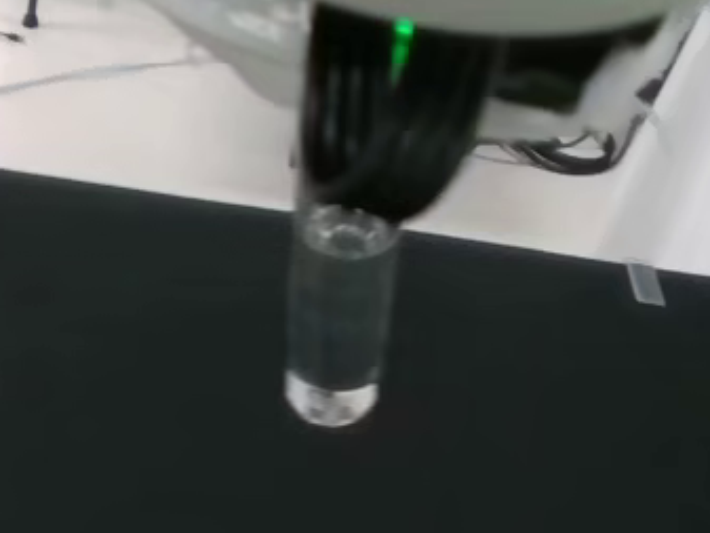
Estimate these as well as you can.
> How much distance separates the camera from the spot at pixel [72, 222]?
788 mm
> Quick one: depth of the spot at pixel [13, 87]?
2269 mm
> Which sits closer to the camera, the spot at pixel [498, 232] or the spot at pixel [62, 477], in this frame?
the spot at pixel [62, 477]
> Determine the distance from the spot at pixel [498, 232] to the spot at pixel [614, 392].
1244 mm
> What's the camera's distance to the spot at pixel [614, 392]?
765 mm
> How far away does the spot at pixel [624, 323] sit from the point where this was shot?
825 mm
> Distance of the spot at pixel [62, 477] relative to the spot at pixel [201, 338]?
134 mm
